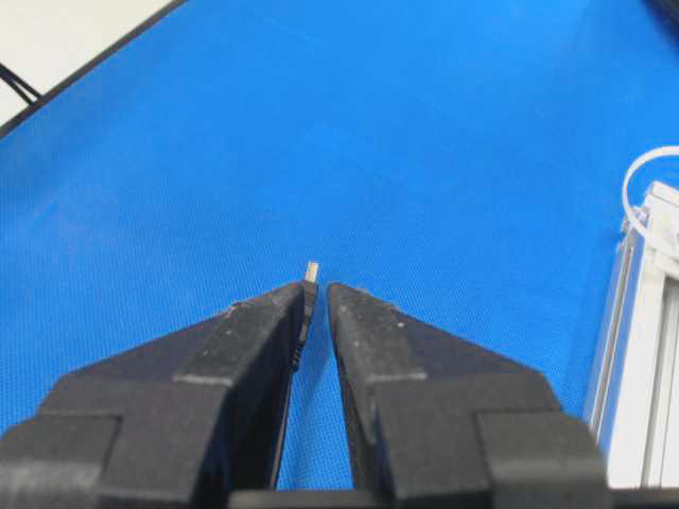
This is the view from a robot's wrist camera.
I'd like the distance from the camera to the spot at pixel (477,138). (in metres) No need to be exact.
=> 0.35 m
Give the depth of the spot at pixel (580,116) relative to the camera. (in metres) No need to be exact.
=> 0.38 m
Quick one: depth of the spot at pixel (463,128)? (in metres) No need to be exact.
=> 0.36 m
